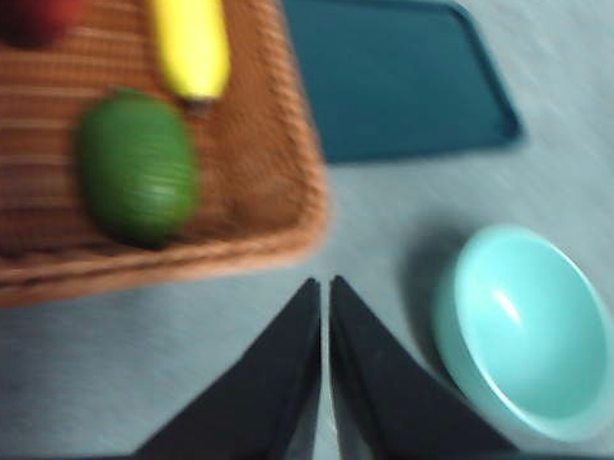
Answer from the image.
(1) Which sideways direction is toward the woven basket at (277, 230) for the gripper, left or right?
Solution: left
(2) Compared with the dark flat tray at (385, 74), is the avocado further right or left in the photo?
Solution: left
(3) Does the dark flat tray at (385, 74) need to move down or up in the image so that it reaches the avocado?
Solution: down
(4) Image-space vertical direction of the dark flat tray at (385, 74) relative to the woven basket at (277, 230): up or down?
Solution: up
